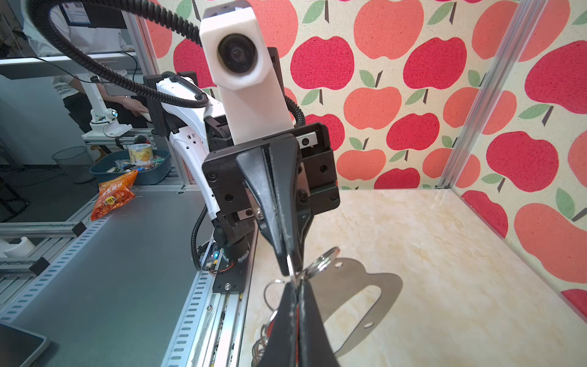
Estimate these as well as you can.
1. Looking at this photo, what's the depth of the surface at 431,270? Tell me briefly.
The surface at 431,270 is at a depth of 51.2 centimetres.
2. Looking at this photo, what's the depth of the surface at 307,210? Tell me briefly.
The surface at 307,210 is at a depth of 15.5 centimetres.
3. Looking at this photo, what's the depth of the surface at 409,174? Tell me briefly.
The surface at 409,174 is at a depth of 82.2 centimetres.
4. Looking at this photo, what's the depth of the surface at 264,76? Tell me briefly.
The surface at 264,76 is at a depth of 13.1 centimetres.
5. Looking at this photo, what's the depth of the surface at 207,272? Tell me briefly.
The surface at 207,272 is at a depth of 50.1 centimetres.
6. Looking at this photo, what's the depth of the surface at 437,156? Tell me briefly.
The surface at 437,156 is at a depth of 78.3 centimetres.
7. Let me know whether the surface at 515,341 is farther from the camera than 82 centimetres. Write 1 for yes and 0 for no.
0
